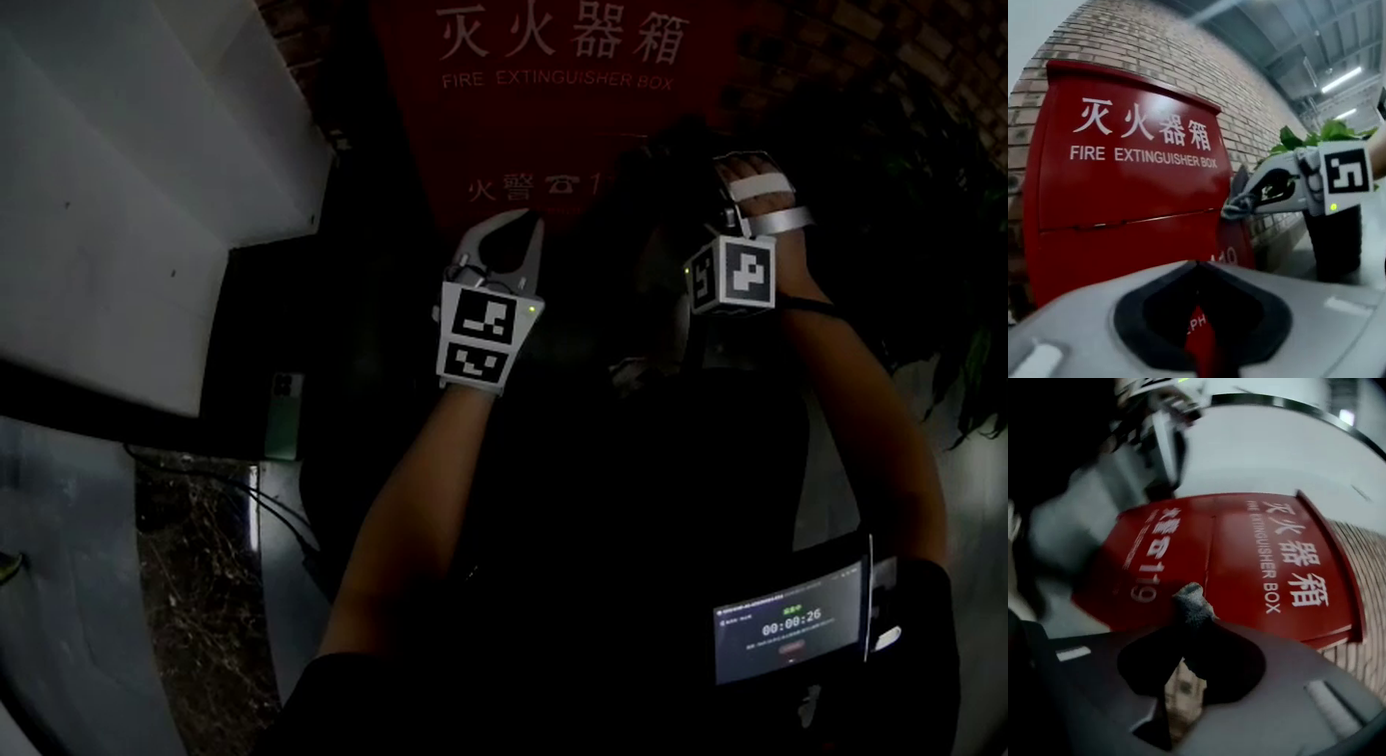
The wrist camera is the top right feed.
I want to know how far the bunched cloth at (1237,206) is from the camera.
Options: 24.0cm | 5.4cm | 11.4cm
24.0cm
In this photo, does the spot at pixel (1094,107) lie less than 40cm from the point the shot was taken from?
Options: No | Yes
Yes
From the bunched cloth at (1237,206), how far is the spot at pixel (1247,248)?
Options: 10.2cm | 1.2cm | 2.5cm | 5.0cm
10.2cm
